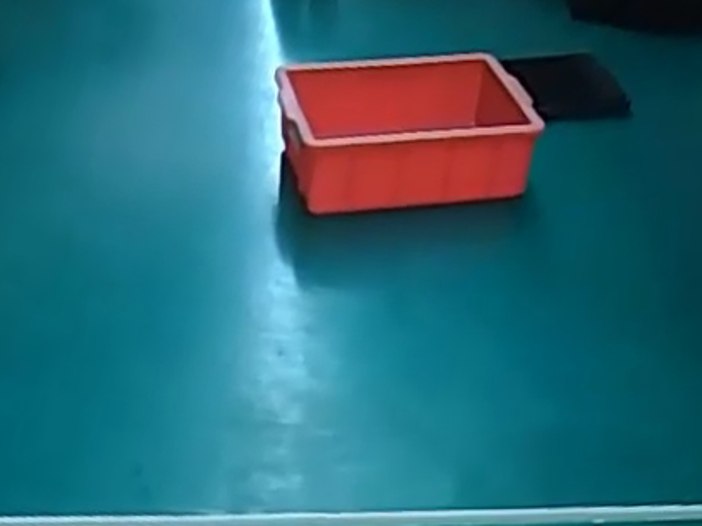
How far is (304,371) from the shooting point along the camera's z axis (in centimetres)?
53.0

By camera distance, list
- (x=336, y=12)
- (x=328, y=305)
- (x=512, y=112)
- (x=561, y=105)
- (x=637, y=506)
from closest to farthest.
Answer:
(x=637, y=506), (x=328, y=305), (x=512, y=112), (x=561, y=105), (x=336, y=12)

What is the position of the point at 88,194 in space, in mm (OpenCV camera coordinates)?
(-157, -41, 636)

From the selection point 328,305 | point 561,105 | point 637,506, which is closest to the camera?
point 637,506

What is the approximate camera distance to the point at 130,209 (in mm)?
628

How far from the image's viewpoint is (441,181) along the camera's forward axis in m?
0.643

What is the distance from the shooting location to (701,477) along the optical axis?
483 millimetres

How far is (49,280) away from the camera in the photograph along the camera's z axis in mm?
577

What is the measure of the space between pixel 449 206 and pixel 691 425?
0.215 meters

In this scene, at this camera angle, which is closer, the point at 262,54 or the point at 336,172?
the point at 336,172

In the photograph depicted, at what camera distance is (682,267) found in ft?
1.968

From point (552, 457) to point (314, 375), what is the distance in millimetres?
122

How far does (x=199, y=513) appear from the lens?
1.477 feet

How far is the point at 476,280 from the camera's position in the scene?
596 millimetres

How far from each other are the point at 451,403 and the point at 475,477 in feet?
0.161

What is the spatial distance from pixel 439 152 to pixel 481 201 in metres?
0.055

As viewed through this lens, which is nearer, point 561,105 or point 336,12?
point 561,105

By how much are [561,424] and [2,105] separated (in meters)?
0.420

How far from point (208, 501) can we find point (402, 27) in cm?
60.0

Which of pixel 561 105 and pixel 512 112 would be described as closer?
pixel 512 112

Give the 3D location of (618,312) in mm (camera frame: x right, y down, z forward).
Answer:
(140, 26, 560)

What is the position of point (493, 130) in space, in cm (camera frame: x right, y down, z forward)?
(8.4, -7.8, 63.1)

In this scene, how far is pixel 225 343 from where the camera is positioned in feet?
1.791
